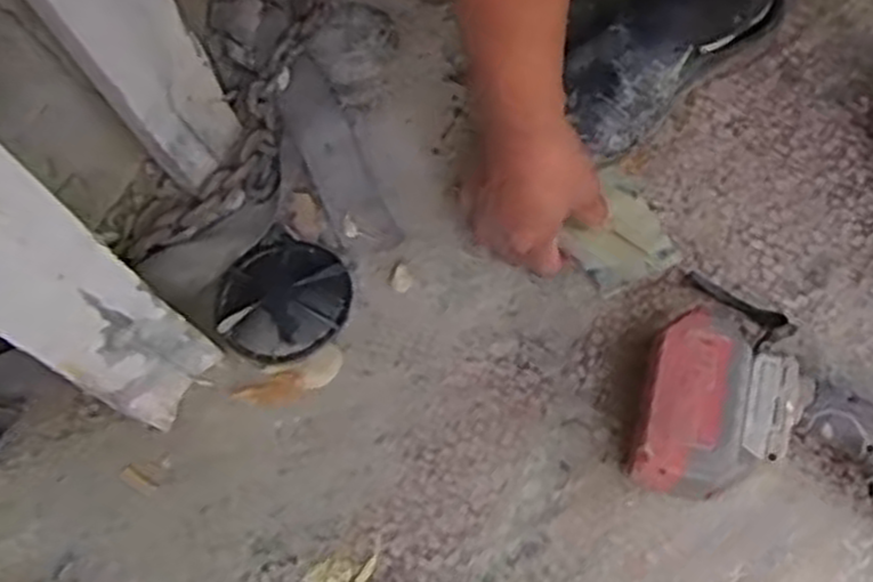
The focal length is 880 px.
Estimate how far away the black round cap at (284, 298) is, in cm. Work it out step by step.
Edges: (217, 297), (353, 297)
Actual size ≈ 10.8 cm
Size in the image = 353 - 217 = 136 px
Depth = focal length × actual size / size in the image = 880 × 10.8 / 136 = 69.9 cm
